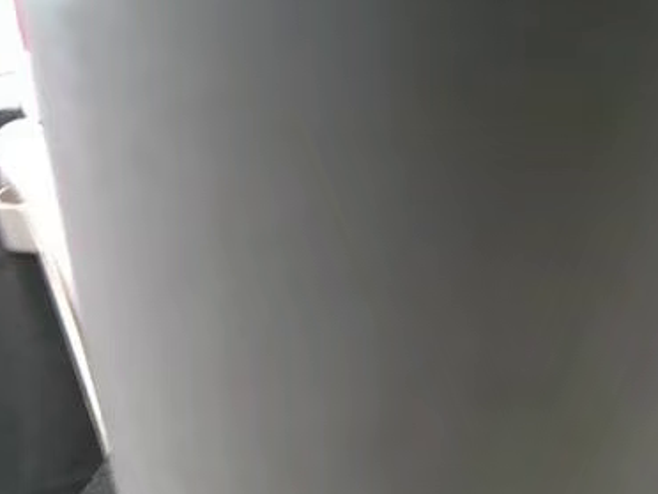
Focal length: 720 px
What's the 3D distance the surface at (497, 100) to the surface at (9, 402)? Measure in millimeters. 425
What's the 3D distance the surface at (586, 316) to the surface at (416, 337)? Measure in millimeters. 11
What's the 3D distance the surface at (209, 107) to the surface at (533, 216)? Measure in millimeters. 21
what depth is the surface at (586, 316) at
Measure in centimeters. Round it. 5
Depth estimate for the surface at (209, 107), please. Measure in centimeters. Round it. 4
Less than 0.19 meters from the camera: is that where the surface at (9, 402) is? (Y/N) N
